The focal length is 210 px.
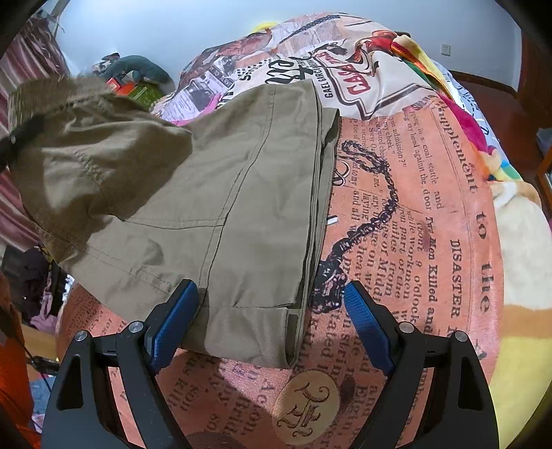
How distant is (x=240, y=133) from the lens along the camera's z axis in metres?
0.219

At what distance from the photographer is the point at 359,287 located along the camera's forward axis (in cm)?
9.8

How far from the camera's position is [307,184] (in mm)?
159

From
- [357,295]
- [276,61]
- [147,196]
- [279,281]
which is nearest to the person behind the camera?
[357,295]

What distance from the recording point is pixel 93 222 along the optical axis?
148mm

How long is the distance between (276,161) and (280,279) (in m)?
0.108

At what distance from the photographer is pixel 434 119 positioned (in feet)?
0.579

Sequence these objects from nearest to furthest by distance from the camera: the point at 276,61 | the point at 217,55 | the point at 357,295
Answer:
the point at 357,295 → the point at 276,61 → the point at 217,55

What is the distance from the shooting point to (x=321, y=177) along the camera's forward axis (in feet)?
0.572

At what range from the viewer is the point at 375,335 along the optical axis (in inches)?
2.73

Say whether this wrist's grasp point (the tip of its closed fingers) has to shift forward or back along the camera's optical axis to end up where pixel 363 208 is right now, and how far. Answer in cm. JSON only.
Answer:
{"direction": "forward", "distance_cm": 2.3}

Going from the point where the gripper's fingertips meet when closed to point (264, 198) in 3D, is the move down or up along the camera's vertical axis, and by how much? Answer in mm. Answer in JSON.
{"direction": "up", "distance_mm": 58}

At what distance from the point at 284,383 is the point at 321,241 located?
0.089 m

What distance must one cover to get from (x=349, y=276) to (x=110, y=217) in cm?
20.1

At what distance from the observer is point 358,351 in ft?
0.304

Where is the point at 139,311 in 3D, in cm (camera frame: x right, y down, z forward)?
(-8.2, 5.2, 10.9)

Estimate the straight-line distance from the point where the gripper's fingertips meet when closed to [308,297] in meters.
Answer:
0.026

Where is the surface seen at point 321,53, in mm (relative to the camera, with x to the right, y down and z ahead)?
(125, -417, 368)

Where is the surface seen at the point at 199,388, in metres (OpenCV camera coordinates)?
(-0.035, 0.080, 0.080)

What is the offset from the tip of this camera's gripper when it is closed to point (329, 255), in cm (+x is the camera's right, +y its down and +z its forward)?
(3.7, -2.0, 0.0)

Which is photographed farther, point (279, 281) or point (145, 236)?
point (145, 236)

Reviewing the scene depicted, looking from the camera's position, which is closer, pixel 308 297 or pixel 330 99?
pixel 308 297

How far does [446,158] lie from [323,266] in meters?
0.182

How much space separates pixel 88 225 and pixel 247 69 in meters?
0.601

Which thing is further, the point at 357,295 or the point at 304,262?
the point at 304,262

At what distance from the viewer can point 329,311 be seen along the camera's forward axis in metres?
0.108

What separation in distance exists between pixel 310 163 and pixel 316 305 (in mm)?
118
